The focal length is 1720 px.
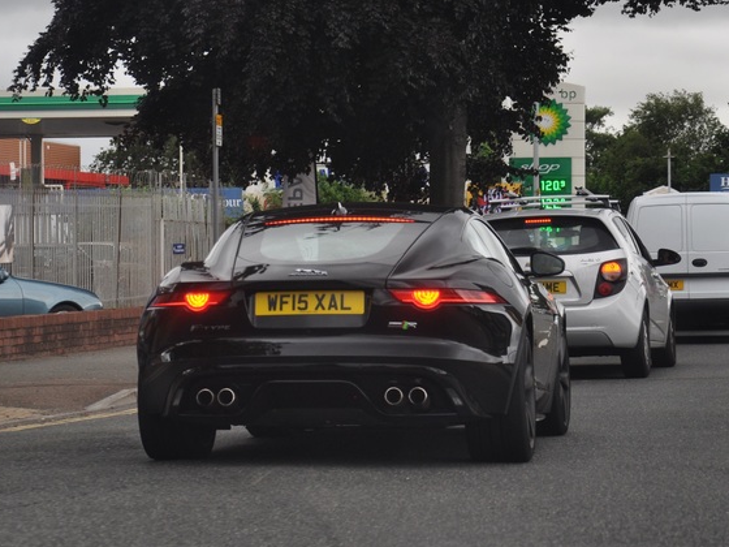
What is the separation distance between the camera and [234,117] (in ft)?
90.3

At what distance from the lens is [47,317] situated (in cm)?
1982

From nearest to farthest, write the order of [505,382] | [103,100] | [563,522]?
1. [563,522]
2. [505,382]
3. [103,100]

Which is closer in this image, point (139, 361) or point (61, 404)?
point (139, 361)

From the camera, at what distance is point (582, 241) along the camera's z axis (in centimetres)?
1575

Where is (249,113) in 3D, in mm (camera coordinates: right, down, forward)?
(-1823, -2524, 27149)

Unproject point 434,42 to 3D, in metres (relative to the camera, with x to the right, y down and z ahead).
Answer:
(1.03, -3.43, 25.46)

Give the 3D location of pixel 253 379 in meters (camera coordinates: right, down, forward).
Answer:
(-0.53, 0.50, 8.10)

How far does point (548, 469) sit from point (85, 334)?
13118 millimetres

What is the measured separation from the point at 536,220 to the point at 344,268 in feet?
25.3

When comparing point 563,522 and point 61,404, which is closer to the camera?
point 563,522

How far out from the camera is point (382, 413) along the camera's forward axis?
8063mm

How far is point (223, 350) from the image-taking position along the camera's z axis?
26.7 feet

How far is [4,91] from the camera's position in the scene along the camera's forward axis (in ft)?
176

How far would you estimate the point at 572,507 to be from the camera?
708 centimetres

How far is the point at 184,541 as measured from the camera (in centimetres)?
622

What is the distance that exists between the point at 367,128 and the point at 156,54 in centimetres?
377

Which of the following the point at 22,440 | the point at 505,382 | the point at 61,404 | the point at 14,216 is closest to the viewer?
the point at 505,382

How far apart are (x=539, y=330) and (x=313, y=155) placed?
2199 cm

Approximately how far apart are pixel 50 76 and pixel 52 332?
10992mm

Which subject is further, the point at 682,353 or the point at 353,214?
the point at 682,353

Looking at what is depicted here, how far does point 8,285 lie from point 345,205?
13892mm

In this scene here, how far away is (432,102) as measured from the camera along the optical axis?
26.8m
